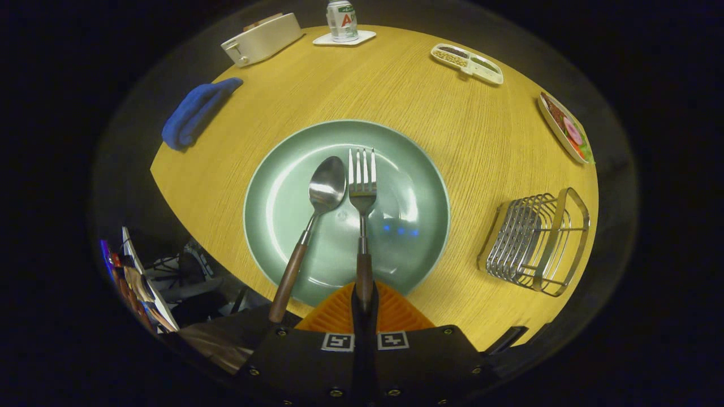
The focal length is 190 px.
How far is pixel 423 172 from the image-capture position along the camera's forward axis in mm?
172

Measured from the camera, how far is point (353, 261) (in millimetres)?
179

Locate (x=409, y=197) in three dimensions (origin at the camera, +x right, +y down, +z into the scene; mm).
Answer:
(44, -15, 182)

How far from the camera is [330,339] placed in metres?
0.062

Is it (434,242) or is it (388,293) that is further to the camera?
(434,242)

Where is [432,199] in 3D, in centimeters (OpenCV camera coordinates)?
(6.4, -1.2, 17.0)

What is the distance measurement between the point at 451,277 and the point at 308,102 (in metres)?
0.319

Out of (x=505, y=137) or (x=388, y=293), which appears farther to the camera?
(x=505, y=137)

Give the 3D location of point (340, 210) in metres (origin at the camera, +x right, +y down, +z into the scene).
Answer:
(-0.026, -0.001, 0.187)

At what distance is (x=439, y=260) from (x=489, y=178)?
0.421 feet

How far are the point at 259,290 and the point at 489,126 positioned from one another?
401mm

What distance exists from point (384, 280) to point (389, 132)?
0.170 m

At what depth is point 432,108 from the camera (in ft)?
0.669

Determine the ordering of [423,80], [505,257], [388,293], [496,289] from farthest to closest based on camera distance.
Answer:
[423,80]
[496,289]
[505,257]
[388,293]

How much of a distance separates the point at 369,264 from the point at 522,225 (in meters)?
0.158

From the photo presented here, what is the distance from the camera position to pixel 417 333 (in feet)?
0.211

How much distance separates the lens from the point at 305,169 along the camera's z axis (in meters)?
0.192

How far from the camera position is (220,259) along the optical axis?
190mm

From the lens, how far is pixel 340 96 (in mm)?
214

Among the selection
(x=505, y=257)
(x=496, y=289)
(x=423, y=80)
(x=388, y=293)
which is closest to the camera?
(x=388, y=293)

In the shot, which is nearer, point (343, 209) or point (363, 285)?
point (363, 285)

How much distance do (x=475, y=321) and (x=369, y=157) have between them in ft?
0.857

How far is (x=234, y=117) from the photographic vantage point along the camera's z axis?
0.227 metres
